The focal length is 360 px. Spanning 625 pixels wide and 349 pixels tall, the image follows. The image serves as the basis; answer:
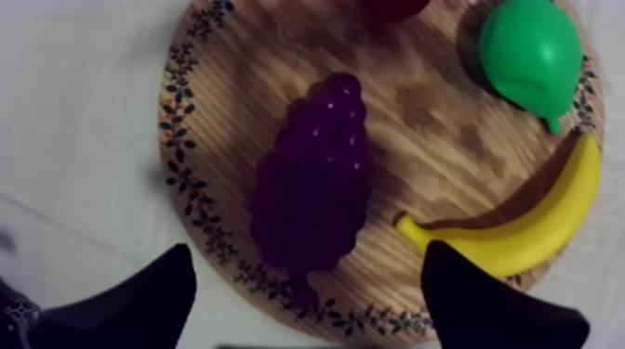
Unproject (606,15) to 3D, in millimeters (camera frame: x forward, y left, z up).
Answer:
(188, -212, 120)

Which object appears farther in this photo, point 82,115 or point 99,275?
point 99,275

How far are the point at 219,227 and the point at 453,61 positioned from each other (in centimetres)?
18.0

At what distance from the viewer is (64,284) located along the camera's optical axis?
25.3 cm

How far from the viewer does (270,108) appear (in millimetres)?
215

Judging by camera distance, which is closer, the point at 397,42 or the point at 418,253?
the point at 397,42

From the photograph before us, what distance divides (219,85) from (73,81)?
128 millimetres

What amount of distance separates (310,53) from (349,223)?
0.103 m

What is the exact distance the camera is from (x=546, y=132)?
208 mm

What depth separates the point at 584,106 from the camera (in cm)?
19.9

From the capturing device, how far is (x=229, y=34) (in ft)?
0.666

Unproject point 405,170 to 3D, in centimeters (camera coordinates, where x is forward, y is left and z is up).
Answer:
(21.9, -5.1, 0.3)

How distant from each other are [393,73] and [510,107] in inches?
3.16

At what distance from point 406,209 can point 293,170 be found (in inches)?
3.35

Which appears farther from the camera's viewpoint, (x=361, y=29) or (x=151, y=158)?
(x=151, y=158)

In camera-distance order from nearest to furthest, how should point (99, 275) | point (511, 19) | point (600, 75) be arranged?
1. point (511, 19)
2. point (600, 75)
3. point (99, 275)

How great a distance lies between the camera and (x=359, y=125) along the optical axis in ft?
0.613

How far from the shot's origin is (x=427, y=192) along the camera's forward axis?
221 mm

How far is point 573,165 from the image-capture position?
7.36 inches

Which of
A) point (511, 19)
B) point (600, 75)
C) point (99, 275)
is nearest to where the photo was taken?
point (511, 19)

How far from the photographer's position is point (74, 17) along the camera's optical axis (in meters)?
0.211

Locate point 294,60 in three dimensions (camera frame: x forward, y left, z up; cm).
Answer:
(20.9, 1.7, 6.9)

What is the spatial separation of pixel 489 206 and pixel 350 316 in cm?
11.9
